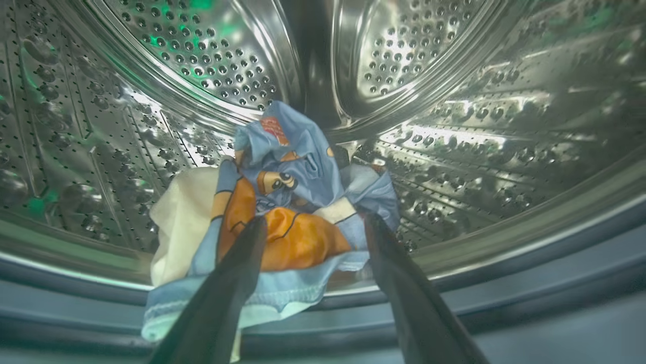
Guess how far the drum located at (479, 141) is from the lens. (in centimetres) Leave out the unit.
27.3
From the camera's point of view, how much farther is pixel (184, 17) than pixel (572, 48)? (in centimetres) Leave out the unit.
6.8
What depth would a depth sensor at the camera report for pixel (83, 254)? (in centimetres) Leave out the unit.
12.3
closer one? pixel (138, 130) / pixel (400, 139)
pixel (138, 130)
How far do you reckon pixel (138, 130) is from the drum located at (479, 141)? (in centimetres) Leave out the unit.
38.0
What distance separates pixel (572, 48) from pixel (318, 54)? (in centimetres) Leave out the unit.
25.7
